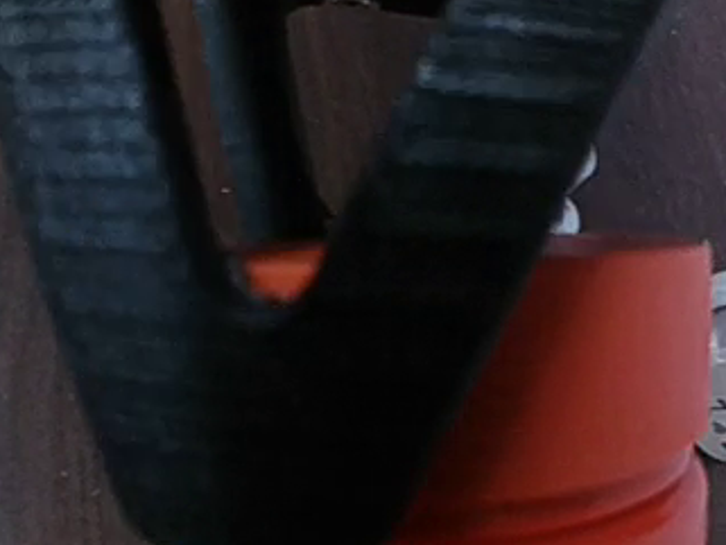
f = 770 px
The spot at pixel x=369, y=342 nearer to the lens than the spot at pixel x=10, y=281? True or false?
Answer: True.
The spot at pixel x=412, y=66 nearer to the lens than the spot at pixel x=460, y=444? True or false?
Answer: False.
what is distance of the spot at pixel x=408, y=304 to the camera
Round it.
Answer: About 0.05 meters.
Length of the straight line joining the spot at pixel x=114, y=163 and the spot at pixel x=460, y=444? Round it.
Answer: My estimate is 0.03 meters.
